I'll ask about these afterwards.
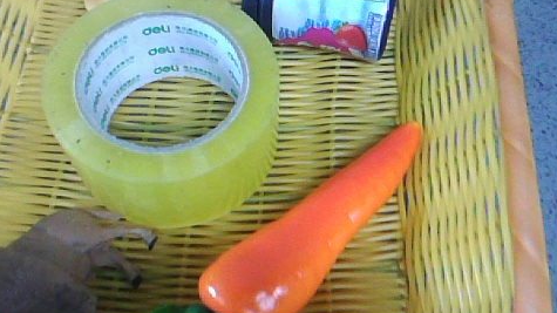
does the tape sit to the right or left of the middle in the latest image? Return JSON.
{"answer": "left"}
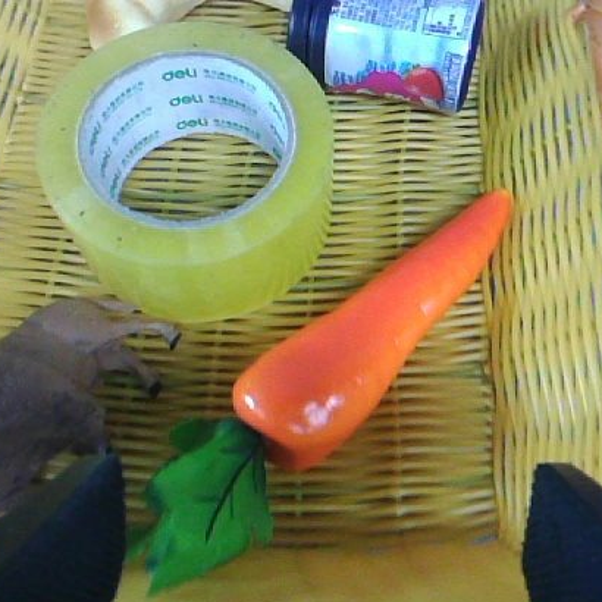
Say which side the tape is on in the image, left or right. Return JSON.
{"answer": "left"}
